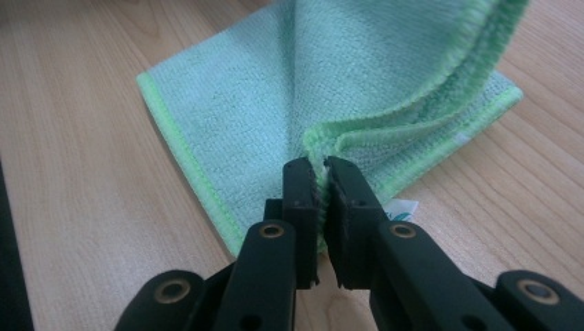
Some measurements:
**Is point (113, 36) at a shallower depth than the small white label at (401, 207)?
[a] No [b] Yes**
[a] No

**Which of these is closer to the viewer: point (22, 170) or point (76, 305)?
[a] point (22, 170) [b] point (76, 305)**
[b] point (76, 305)

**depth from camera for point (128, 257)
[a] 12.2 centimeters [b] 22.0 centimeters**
[a] 12.2 centimeters

